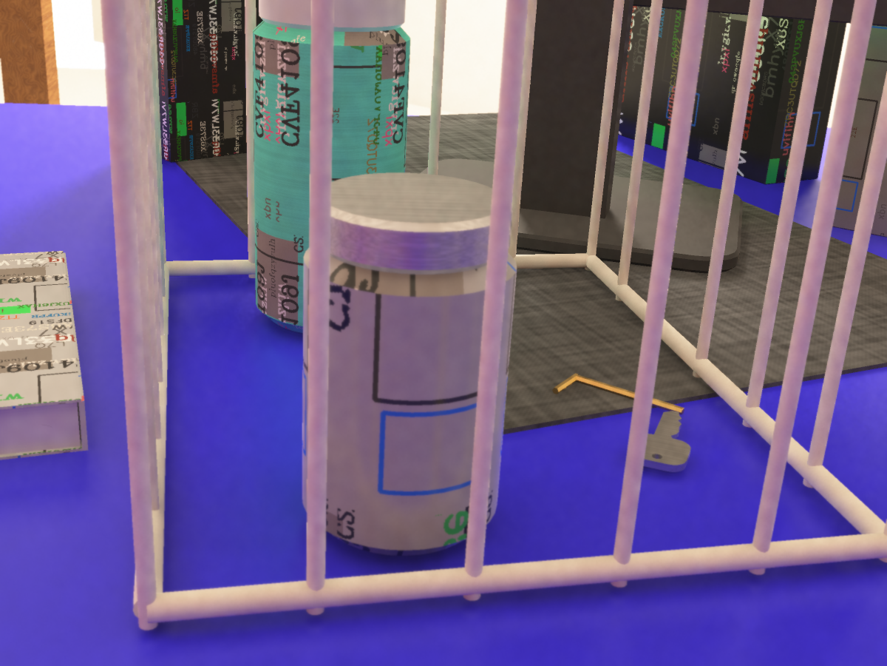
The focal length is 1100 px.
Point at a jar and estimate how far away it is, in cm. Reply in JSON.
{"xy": [406, 360], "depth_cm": 31.3}
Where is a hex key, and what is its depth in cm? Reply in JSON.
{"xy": [613, 391], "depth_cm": 46.4}
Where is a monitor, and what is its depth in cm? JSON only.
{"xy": [576, 136], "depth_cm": 66.5}
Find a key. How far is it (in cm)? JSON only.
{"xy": [667, 445], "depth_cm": 41.7}
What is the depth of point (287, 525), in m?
0.362
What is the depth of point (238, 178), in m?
0.758
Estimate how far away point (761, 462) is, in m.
0.420
